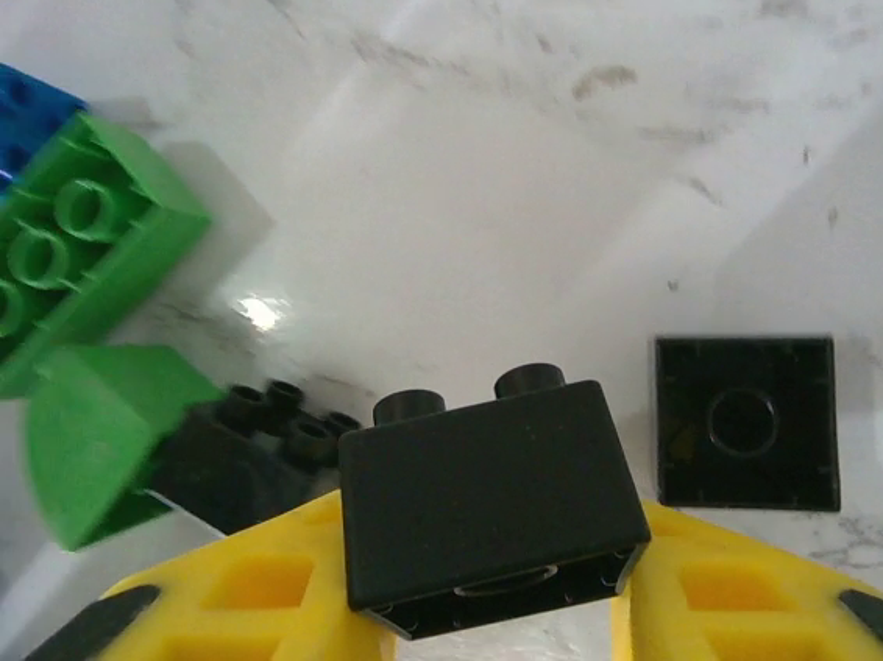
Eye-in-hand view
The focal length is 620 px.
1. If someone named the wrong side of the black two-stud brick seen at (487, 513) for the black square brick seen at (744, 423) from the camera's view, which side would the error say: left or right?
Left
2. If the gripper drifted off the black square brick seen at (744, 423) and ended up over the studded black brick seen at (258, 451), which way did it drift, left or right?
Left
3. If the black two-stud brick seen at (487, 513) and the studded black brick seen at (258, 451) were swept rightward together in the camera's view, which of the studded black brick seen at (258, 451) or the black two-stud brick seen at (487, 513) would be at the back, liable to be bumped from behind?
The studded black brick
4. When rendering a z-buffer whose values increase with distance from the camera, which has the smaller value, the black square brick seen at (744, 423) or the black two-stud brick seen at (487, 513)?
The black two-stud brick
